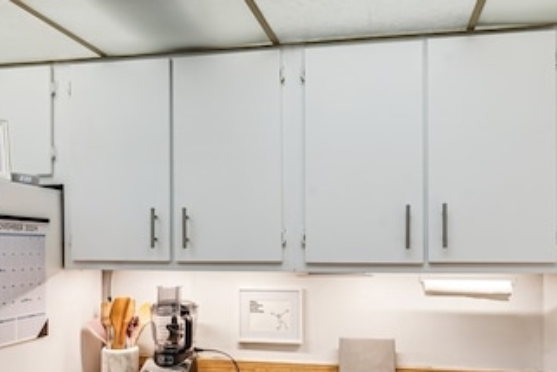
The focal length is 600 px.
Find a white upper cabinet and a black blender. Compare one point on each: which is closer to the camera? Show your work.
White upper cabinet: at (491, 148), depth ≈ 172.6 cm
Black blender: at (170, 352), depth ≈ 201.1 cm
Depths: 172.6 < 201.1
Closer: white upper cabinet
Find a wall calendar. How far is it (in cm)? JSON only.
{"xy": [11, 280], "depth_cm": 172.9}
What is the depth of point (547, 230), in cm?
170.6
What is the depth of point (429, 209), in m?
1.755
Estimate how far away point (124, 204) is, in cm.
193.7
